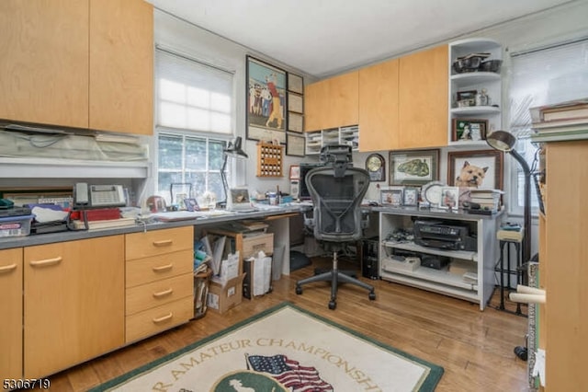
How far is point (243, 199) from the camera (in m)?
2.689
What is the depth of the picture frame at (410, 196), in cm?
311.7
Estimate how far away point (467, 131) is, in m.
2.801
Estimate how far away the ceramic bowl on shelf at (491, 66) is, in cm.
268.6
